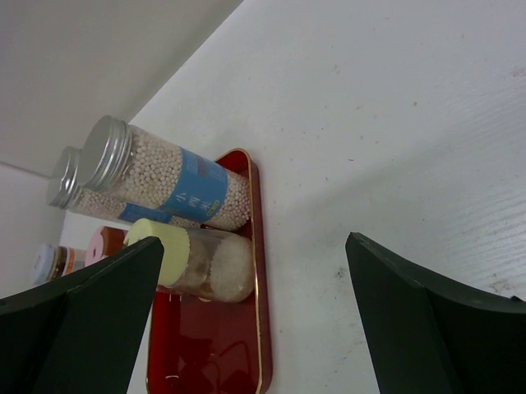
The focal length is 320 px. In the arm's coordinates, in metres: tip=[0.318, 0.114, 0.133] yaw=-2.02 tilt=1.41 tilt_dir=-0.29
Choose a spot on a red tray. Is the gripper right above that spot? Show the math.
Red tray: pixel (209, 346)
Where the gripper would land: (371, 280)
Gap right in the image ≈ -0.174 m
Gap up in the image ≈ -0.035 m
Image right, in the arm's axes = (cos(yaw), sin(yaw)) = (cos(-2.02), sin(-2.02)) = (-0.434, -0.901)
Image up, in the arm's axes = (-sin(yaw), cos(yaw)) = (0.901, -0.434)
Move = gap right * image right + gap up * image up = -0.174 * (-0.434, -0.901) + (-0.035) * (0.901, -0.434) = (0.044, 0.172) m
New position = tip + move = (0.318, 0.114) + (0.044, 0.172) = (0.362, 0.286) m
Length of the move = sqrt(0.044^2 + 0.172^2) = 0.178 m
Lined up (within 0.02 m)? 0.178 >= 0.02, so no
